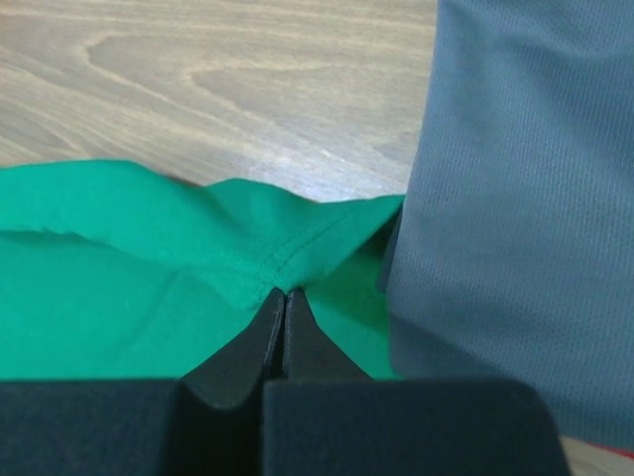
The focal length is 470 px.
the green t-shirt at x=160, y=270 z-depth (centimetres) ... 28
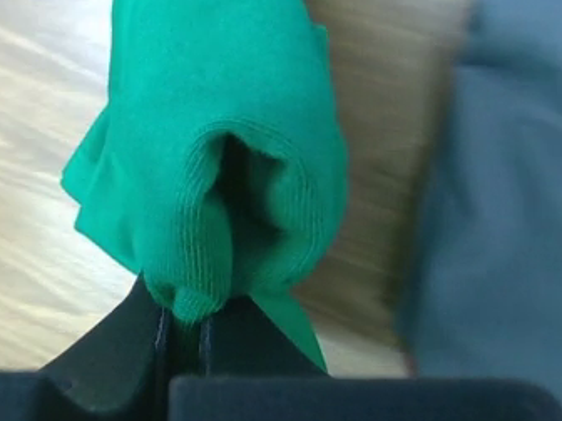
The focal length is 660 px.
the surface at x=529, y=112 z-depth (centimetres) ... 24
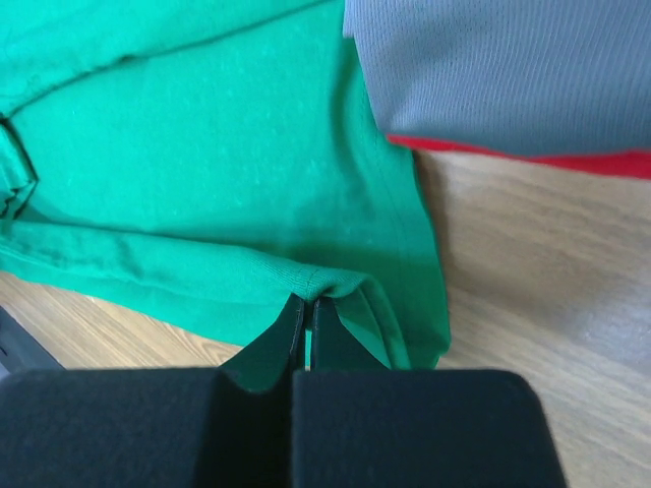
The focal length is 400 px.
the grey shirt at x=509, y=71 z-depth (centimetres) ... 9
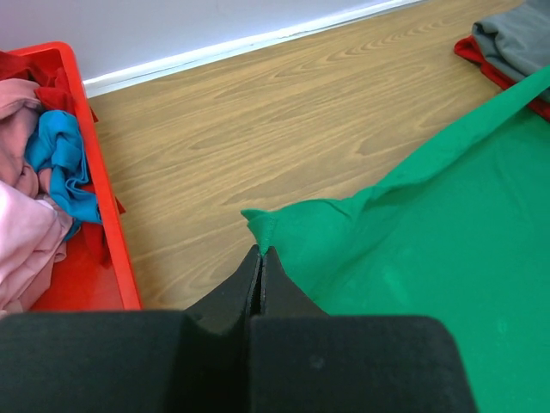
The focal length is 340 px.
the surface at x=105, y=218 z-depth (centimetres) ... 30
